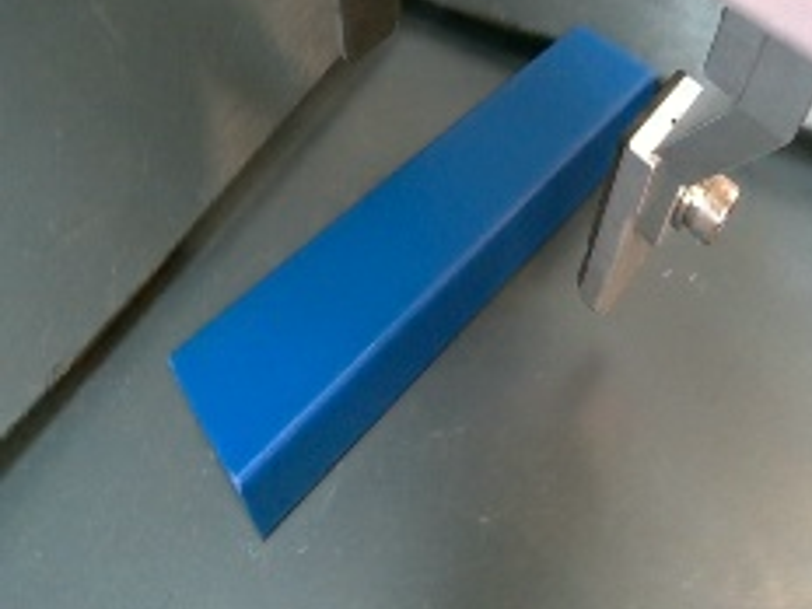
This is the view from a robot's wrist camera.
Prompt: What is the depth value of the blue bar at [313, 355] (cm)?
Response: 12.0 centimeters

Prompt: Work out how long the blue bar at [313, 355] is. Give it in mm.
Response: 145 millimeters

